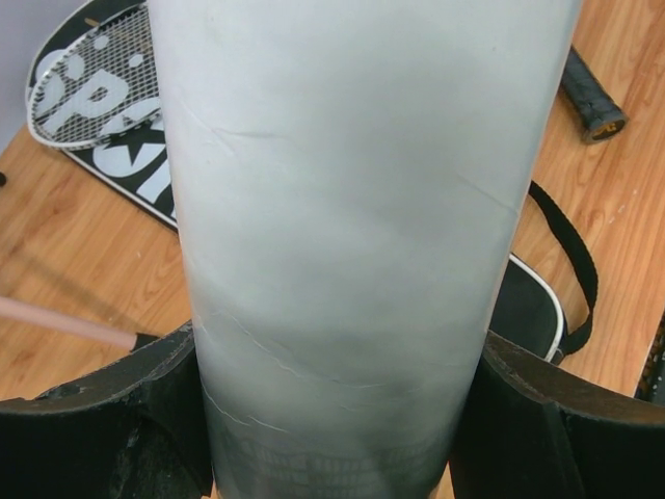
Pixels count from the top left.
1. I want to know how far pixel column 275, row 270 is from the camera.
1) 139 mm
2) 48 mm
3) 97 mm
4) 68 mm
4
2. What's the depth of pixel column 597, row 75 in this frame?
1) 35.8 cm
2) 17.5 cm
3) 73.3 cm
1
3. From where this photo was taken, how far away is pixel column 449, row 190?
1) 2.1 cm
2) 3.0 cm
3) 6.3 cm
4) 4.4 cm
3
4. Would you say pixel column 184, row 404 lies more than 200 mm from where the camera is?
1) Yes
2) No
2
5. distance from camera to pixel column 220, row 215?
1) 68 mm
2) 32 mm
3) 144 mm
1
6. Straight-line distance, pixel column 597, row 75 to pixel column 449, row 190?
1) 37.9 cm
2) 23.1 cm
1
